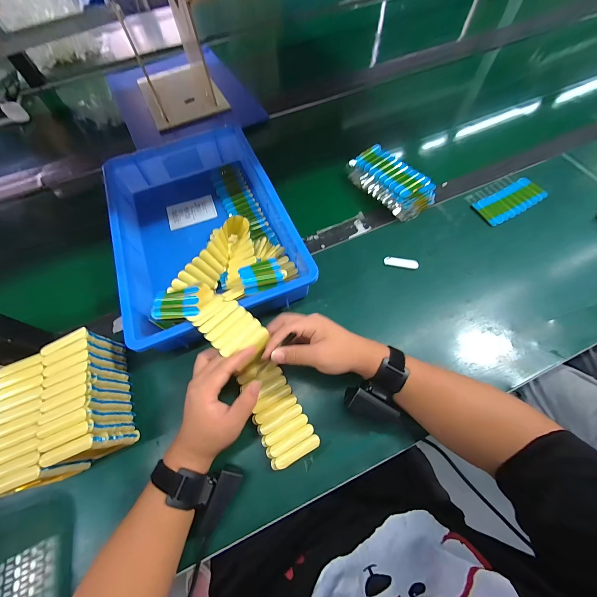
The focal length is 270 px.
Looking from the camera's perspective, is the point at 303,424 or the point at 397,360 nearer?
the point at 397,360

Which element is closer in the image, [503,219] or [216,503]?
[216,503]

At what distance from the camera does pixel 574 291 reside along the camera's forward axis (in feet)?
1.492

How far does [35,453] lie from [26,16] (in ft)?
4.008

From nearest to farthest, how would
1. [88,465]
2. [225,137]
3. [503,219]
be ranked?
[88,465], [503,219], [225,137]

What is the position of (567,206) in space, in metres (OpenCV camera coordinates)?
(0.573, -0.195, 0.576)

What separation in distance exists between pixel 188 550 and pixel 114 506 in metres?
0.146

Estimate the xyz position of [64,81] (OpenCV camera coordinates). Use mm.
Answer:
(-772, -714, 892)

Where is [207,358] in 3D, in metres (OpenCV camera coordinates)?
(-0.121, 0.079, 0.359)

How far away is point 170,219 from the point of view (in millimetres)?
574

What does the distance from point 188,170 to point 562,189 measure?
2.857 feet

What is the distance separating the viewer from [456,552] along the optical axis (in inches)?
11.72

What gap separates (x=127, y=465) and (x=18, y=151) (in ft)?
4.851

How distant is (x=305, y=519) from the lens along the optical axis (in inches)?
18.26

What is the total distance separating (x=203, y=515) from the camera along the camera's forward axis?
32.2 centimetres

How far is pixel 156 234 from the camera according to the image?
559 millimetres

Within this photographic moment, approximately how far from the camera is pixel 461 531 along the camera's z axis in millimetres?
320

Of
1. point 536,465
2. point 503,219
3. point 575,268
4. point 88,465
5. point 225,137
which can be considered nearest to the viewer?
point 536,465

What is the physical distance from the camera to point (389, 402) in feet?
1.154

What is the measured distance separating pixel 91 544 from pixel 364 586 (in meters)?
0.351

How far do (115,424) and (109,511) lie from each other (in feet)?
0.442

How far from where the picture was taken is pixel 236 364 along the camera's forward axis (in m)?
0.335

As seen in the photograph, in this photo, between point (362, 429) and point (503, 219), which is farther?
point (503, 219)
